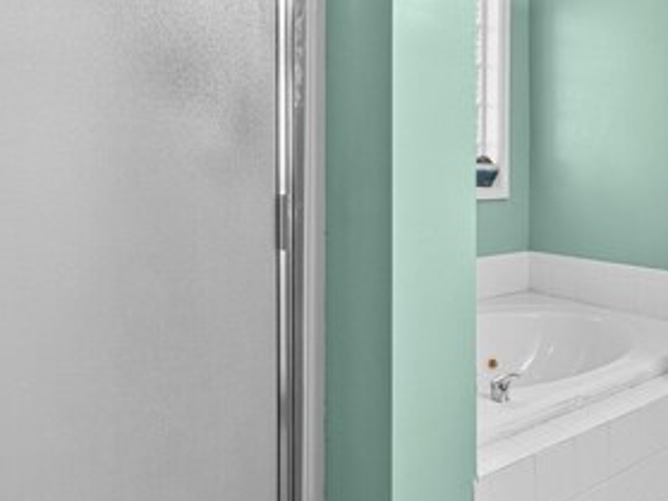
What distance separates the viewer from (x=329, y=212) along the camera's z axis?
152cm

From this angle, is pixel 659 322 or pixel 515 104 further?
pixel 515 104

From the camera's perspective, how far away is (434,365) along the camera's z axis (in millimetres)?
1410

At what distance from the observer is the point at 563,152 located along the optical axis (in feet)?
9.62

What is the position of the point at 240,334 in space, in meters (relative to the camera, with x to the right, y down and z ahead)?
(-0.19, 0.17, 1.46)

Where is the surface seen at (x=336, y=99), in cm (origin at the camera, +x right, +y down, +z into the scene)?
(1, -36, 144)

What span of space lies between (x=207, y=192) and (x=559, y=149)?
213 cm

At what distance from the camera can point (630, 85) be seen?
2581mm

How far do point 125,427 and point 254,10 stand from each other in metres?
0.90

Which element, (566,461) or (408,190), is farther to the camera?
(566,461)

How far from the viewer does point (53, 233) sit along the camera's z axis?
124 cm

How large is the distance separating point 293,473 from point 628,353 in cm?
129

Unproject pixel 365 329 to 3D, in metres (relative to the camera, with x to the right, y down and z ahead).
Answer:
(0.08, 0.16, 1.42)

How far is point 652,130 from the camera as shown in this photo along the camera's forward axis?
253 centimetres

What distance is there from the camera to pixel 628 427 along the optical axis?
1815mm

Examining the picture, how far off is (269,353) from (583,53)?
2180mm

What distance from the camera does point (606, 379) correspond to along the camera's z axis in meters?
1.91

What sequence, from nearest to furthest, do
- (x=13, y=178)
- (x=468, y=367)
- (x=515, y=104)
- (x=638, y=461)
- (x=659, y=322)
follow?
(x=13, y=178), (x=468, y=367), (x=638, y=461), (x=659, y=322), (x=515, y=104)

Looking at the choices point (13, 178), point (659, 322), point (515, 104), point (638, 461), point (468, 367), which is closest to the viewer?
point (13, 178)

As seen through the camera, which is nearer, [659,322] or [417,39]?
[417,39]

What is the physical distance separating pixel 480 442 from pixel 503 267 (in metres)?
1.57

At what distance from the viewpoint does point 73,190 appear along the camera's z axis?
1.24 meters

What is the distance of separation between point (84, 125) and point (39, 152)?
9cm
